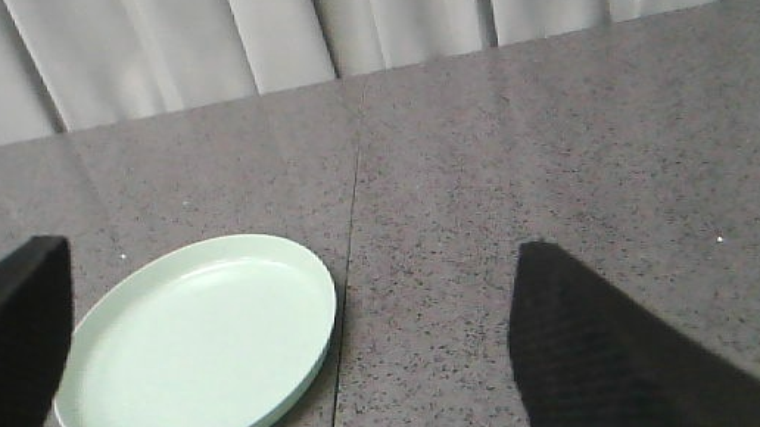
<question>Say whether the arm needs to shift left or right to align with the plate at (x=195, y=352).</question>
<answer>Left.</answer>
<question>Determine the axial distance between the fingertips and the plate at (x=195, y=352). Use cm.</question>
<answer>28.2 cm.</answer>
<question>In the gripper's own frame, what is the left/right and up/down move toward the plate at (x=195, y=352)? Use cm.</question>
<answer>Left 6.4 cm and down 24.6 cm.</answer>
